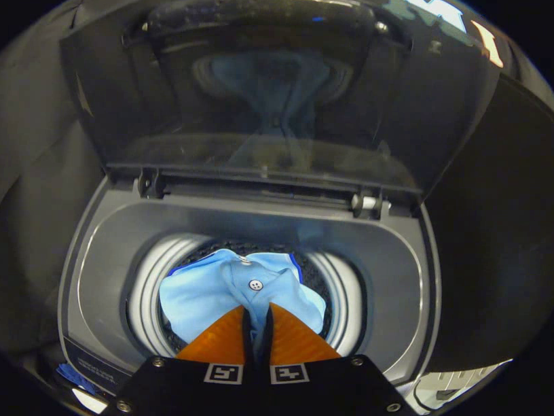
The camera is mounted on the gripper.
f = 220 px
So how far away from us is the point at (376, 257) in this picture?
237 mm
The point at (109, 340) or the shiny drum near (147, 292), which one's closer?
The point at (109, 340)
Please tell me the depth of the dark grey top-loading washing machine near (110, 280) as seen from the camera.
183 mm
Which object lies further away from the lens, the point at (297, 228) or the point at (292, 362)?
The point at (297, 228)
